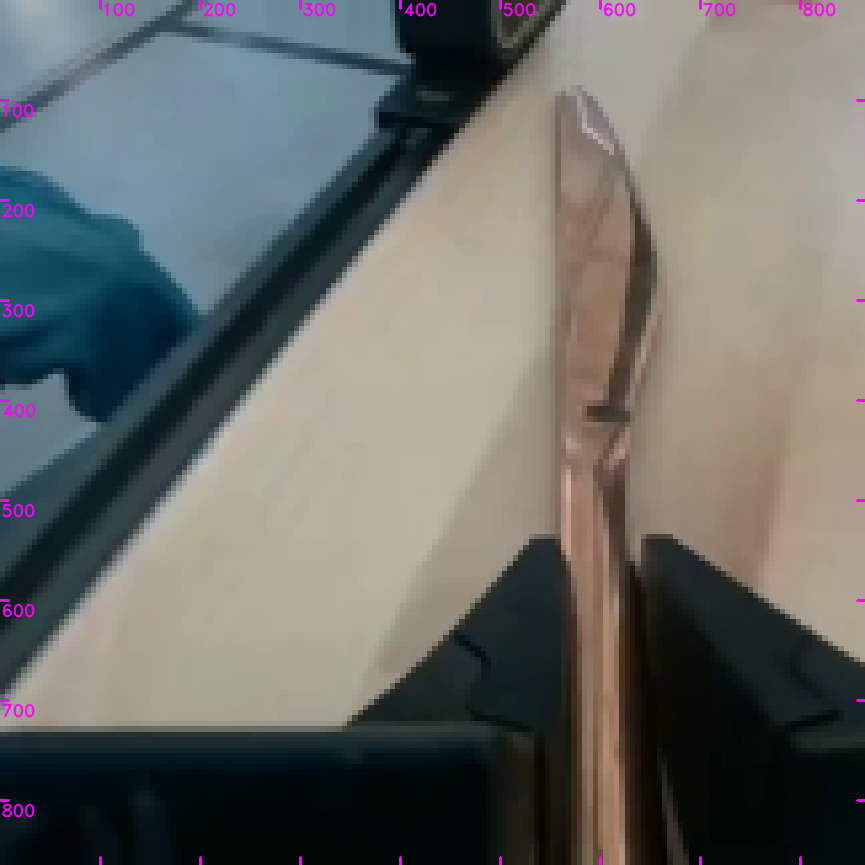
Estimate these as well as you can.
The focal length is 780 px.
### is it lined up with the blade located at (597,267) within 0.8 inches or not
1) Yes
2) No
2) No

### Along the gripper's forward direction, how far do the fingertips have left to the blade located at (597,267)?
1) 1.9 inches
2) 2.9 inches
1) 1.9 inches

